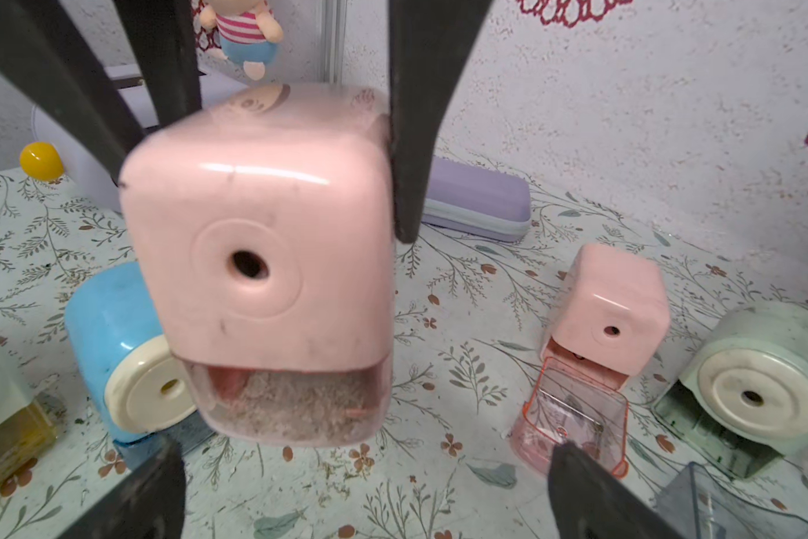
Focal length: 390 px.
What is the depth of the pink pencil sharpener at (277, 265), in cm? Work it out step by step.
Real span ≈ 5.1 cm
Endpoints: (141, 271), (393, 261)
Span in the image = sqrt((393 - 141)^2 + (271 - 261)^2) = 252 px
Depth = focal length * real span / span in the image = 390 * 5.1 / 252 = 7.9 cm
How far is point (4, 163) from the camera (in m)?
0.466
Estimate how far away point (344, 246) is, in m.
0.072
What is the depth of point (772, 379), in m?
0.198
